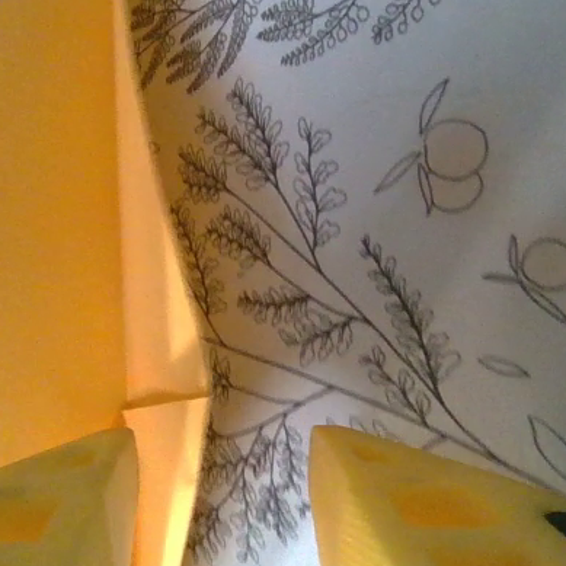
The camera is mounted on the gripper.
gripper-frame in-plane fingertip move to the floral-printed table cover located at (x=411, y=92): Right: 29 mm, up: 55 mm.
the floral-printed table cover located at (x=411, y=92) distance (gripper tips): 65 mm.
